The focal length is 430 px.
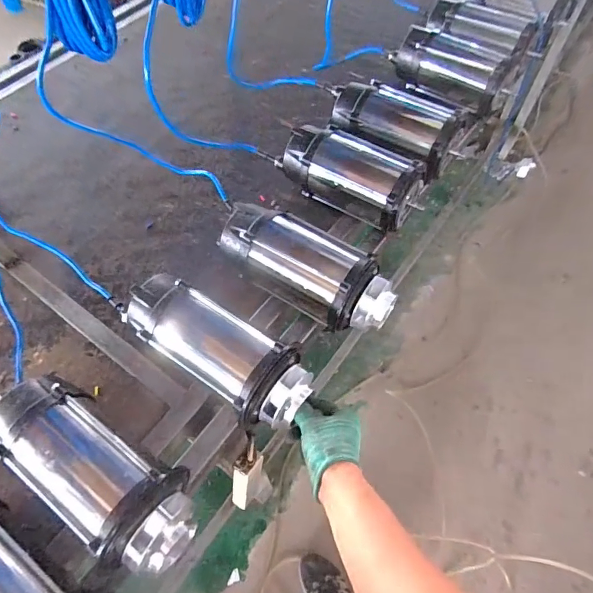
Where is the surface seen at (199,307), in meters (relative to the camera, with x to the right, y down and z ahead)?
(-0.143, 0.016, 0.626)

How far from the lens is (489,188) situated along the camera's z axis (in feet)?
6.726

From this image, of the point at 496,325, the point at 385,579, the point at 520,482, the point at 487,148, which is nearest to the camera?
the point at 385,579

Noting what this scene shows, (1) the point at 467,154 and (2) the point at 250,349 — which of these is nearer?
(2) the point at 250,349

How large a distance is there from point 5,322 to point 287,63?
987 millimetres

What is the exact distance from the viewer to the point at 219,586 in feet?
4.030

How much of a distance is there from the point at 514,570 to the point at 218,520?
33.95 inches

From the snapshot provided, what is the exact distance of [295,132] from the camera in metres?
0.829

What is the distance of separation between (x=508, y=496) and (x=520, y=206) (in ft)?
4.358

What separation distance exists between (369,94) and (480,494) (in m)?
1.188

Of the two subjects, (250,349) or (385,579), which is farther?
(250,349)

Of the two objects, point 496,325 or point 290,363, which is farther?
point 496,325

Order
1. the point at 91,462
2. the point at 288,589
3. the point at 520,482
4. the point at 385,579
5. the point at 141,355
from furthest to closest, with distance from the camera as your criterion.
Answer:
the point at 520,482
the point at 288,589
the point at 141,355
the point at 91,462
the point at 385,579

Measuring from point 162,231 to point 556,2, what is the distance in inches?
44.25

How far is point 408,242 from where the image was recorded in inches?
83.15

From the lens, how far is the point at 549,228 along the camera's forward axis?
185.1 centimetres

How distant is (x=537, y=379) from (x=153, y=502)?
1.376 meters

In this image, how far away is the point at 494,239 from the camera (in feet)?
6.175

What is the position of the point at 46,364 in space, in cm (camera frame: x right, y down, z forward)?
(-42.2, 11.4, 71.8)

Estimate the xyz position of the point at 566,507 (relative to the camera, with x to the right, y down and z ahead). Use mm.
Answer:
(847, 663, 1336)

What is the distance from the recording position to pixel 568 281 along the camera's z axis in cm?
176.8

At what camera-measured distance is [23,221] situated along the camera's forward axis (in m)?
0.874

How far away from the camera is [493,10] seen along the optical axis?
40.90 inches
